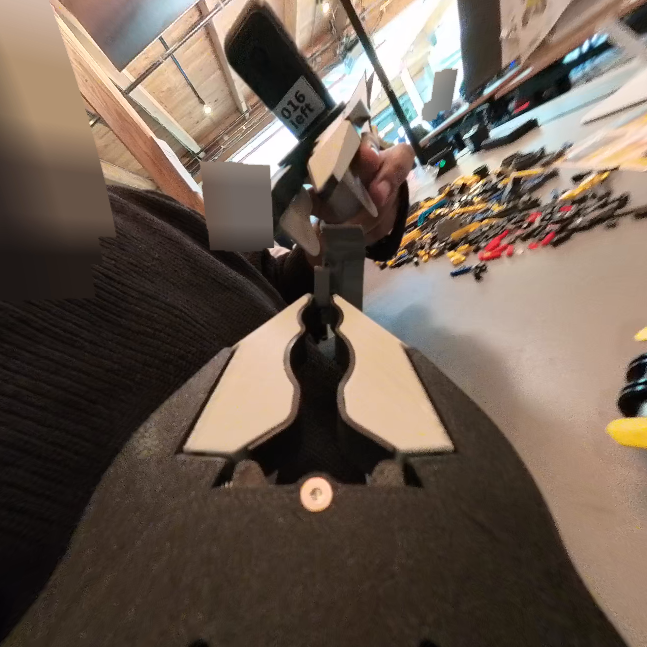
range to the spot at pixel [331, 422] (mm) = 196
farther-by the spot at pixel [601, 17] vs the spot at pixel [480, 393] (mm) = 169
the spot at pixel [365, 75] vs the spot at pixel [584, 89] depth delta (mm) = 718
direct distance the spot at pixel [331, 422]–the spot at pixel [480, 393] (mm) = 100
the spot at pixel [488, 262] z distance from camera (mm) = 282
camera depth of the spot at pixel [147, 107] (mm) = 3574
